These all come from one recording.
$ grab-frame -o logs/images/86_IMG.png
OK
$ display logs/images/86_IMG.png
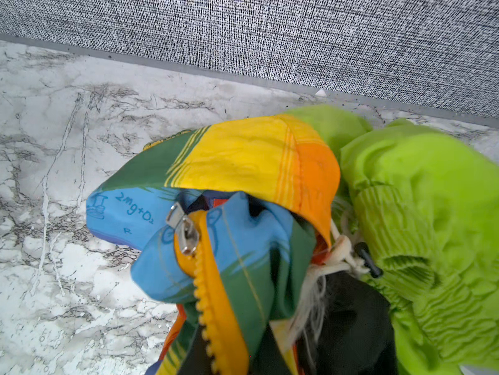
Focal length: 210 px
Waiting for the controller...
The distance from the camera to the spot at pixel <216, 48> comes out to 38 cm.
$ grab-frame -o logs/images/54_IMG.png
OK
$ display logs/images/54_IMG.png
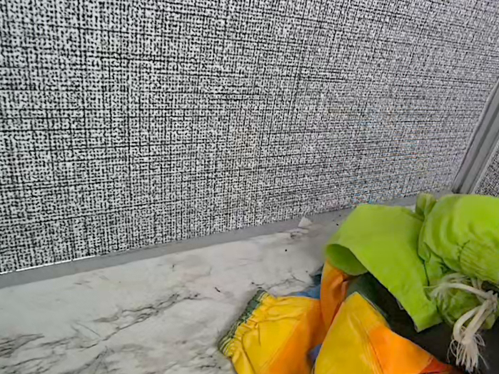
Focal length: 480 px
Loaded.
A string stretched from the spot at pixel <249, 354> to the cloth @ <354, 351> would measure 11 cm.
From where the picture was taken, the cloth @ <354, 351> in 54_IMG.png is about 41 cm away.
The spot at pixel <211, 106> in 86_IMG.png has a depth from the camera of 37 cm.
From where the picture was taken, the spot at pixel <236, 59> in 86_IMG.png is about 39 cm away.
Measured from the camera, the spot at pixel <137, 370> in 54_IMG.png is 46 cm away.
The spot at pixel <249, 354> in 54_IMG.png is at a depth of 46 cm.
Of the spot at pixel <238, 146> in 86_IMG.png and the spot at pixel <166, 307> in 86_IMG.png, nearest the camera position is the spot at pixel <238, 146> in 86_IMG.png.
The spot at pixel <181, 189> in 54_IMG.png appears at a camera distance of 61 cm.
